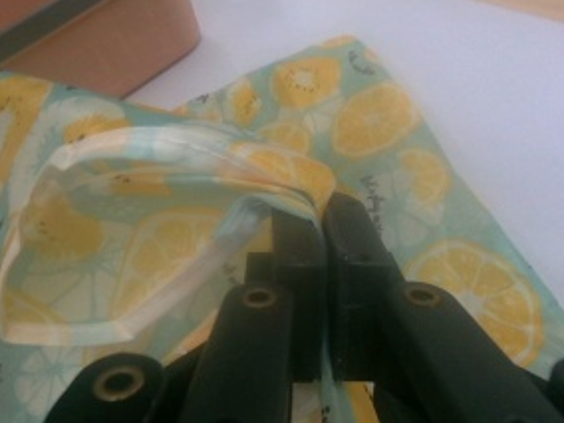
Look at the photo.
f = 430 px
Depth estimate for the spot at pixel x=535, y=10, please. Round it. 31 cm
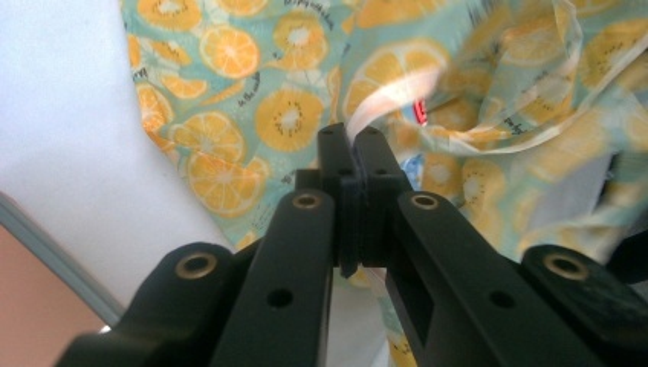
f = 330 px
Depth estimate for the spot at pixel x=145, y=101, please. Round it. 23 cm
